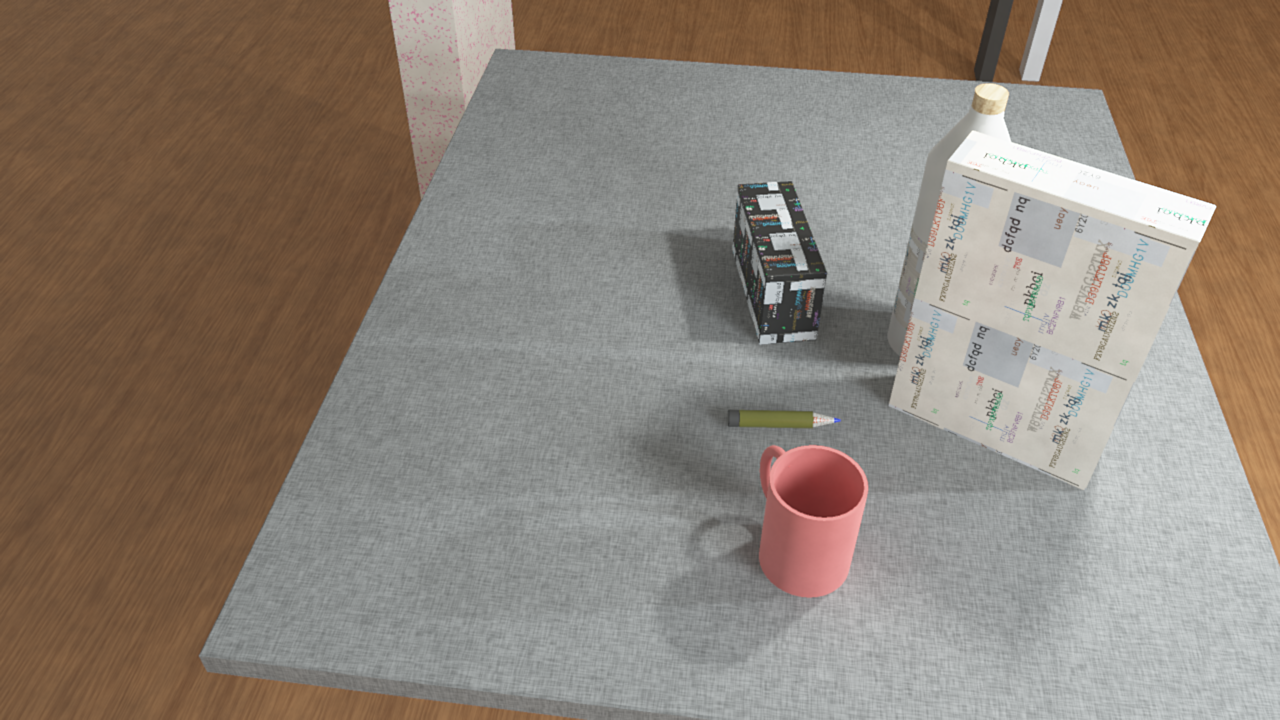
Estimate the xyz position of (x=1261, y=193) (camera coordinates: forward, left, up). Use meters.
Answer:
(2.698, -1.588, 0.426)

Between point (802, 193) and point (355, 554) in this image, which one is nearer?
point (355, 554)

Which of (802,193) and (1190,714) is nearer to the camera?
(1190,714)

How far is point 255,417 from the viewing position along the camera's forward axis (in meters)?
2.106

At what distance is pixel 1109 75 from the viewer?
10.307ft

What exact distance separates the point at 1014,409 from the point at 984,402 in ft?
0.096

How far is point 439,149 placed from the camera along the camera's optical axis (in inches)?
84.39

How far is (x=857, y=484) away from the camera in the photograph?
914mm

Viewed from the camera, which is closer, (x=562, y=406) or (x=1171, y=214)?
(x=1171, y=214)

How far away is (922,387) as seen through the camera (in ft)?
3.517

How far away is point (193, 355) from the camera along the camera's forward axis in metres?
2.235

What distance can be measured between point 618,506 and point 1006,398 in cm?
38.9

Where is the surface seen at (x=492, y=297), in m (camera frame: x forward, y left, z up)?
(1.240, 0.173, 0.073)

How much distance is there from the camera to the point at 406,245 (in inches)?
51.63

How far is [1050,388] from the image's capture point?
0.984 metres

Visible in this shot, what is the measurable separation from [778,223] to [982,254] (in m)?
0.291

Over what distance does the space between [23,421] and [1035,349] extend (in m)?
1.949

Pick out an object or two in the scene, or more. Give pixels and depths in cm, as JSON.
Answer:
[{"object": "box", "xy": [1040, 302], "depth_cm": 93.6}, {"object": "mug", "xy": [802, 539], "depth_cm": 88.7}]
